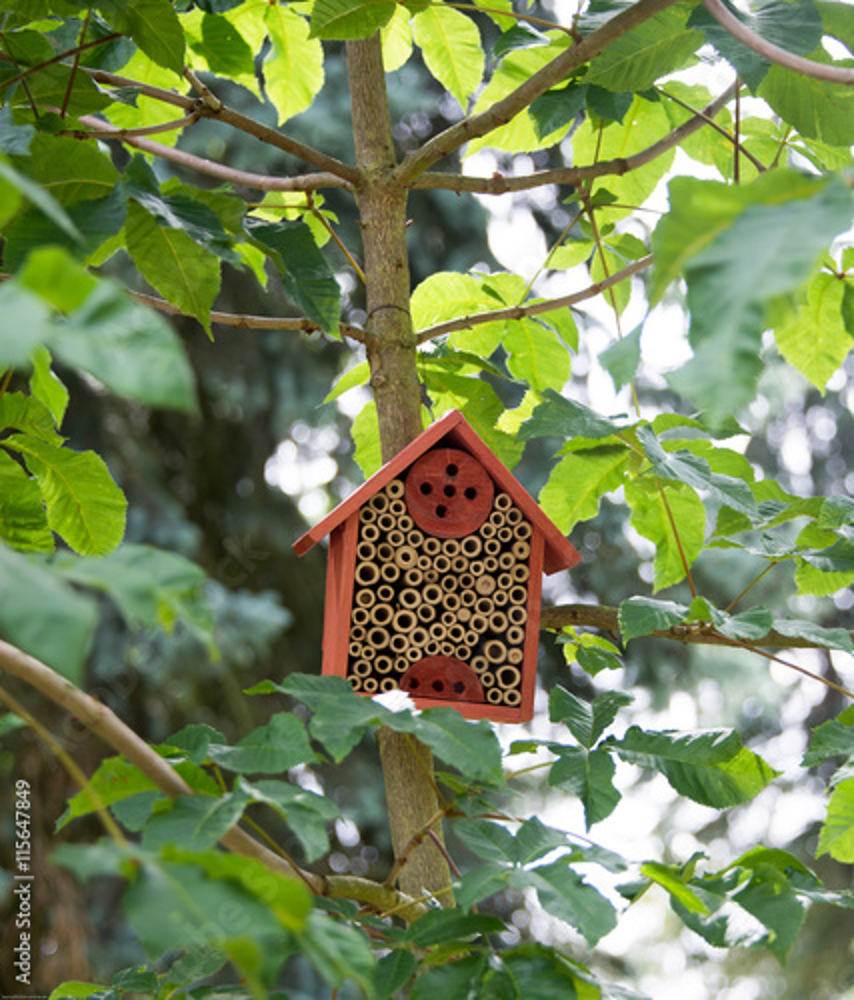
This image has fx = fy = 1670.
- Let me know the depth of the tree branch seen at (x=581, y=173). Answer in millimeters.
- 1472 millimeters.
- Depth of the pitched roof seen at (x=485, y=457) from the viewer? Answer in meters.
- 1.490 meters.
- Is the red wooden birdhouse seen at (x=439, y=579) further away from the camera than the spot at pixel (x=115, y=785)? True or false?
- True.
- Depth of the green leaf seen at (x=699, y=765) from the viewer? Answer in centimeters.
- 130.4 centimeters.
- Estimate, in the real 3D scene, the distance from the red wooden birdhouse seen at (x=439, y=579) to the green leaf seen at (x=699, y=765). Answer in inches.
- 11.9 inches.
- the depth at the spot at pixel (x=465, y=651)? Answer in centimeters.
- 147.2 centimeters.
